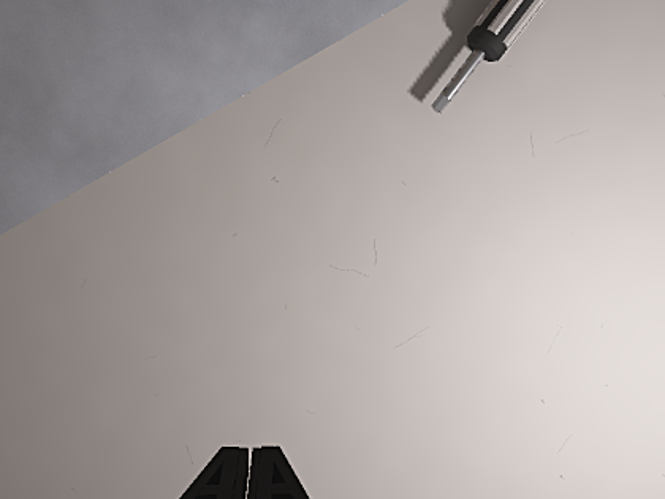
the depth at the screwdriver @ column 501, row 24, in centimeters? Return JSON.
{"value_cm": 35}

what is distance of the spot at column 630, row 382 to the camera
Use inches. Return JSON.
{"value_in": 18}

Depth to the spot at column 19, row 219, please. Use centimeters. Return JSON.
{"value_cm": 37}

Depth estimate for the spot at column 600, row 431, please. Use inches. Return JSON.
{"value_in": 18}

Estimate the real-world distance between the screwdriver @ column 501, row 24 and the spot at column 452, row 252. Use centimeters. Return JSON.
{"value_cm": 15}

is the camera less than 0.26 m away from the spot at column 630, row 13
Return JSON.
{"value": false}

